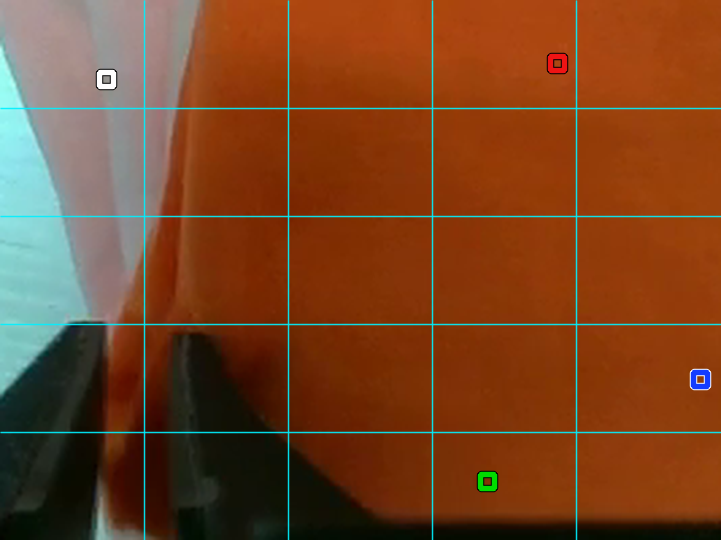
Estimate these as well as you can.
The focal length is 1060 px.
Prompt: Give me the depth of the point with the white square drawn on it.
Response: 20.5 centimeters.

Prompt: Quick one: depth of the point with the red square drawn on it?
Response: 17.1 centimeters.

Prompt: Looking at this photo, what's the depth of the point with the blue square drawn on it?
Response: 17.7 centimeters.

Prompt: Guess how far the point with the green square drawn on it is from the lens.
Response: 16.8 centimeters.

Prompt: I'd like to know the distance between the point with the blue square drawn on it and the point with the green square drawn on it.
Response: 3.8 centimeters.

